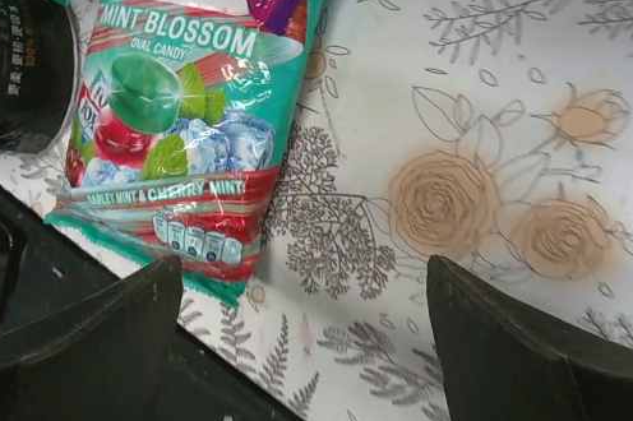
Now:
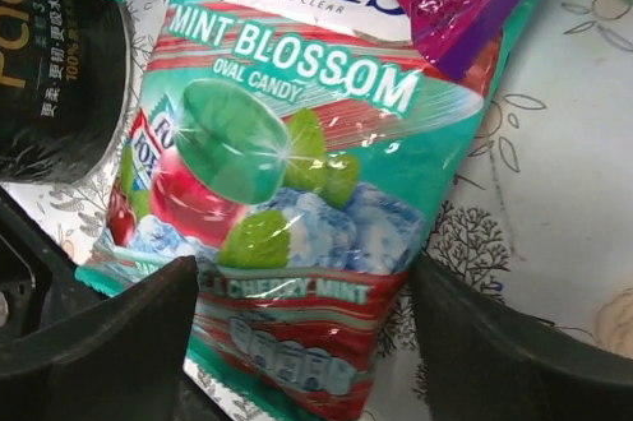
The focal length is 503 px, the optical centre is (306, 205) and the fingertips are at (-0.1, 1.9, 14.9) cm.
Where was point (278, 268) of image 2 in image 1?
[181, 176]
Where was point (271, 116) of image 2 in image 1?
[168, 71]
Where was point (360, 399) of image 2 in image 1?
[248, 267]
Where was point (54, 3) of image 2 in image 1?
[13, 8]
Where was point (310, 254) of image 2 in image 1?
[202, 163]
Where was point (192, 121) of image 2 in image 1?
[118, 84]
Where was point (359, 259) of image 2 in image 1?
[234, 162]
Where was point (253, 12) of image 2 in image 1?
[155, 2]
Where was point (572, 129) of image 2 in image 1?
[366, 65]
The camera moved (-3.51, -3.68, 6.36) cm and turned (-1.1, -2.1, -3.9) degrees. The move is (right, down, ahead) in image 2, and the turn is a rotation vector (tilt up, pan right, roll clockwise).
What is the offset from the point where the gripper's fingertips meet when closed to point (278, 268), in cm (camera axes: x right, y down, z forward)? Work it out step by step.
Match in image 1: (181, 176)
Lens distortion: small
Without the rotation = (181, 176) rotated by (1.1, 2.1, 3.9) degrees = (203, 159)
Disparity in y = 159 − 268 = -109 px
Pixels from centre = 159 − 205 = -46 px
Depth = (focal length × move down − pixels from centre × move ahead) ÷ disparity = (503 × (-3.68) − (-46) × 6.36) ÷ (-109) = (-1851.04 − (-292.56)) ÷ (-109) = -1558.48 ÷ (-109) = 14.3 cm
Right of the camera = (x − centre x) × depth ÷ focal length = (278 − 306) × 14.3 ÷ 503 = -0.8 cm
Down from the camera = (y − centre y) × depth ÷ focal length = (268 − 205) × 14.3 ÷ 503 = 1.8 cm
Offset = (right, down, depth) − fingertips = (-0.8, 1.8, 14.3) − (-0.1, 1.9, 14.9) = (-0.7, -0.1, -0.6) cm
Would closing now pinch that exact spot? yes
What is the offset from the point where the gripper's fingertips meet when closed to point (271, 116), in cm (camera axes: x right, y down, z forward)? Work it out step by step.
Match in image 1: (168, 71)
Lens distortion: small
Without the rotation = (168, 71) rotated by (1.1, 2.1, 3.9) degrees = (197, 53)
Disparity in x = 197 − 271 = -74 px
Pixels from centre = 197 − 306 = -109 px
Depth = (focal length × move right − pixels from centre × move ahead) ÷ disparity = (503 × (-3.51) − (-109) × 6.36) ÷ (-74) = (-1765.53 − (-693.24)) ÷ (-74) = -1072.29 ÷ (-74) = 14.5 cm
Right of the camera = (x − centre x) × depth ÷ focal length = (271 − 306) × 14.5 ÷ 503 = -1.0 cm
Down from the camera = (y − centre y) × depth ÷ focal length = (116 − 205) × 14.5 ÷ 503 = -2.6 cm
Offset = (right, down, depth) − fingertips = (-1.0, -2.6, 14.5) − (-0.1, 1.9, 14.9) = (-0.9, -4.5, -0.4) cm
Would closing now pinch that exact spot? no
